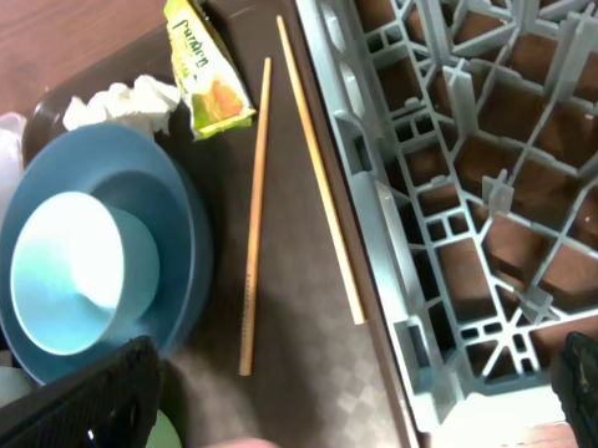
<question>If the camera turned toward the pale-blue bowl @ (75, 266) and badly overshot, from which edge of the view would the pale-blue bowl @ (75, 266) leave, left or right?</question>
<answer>right</answer>
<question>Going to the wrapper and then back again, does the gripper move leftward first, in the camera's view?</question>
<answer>yes</answer>
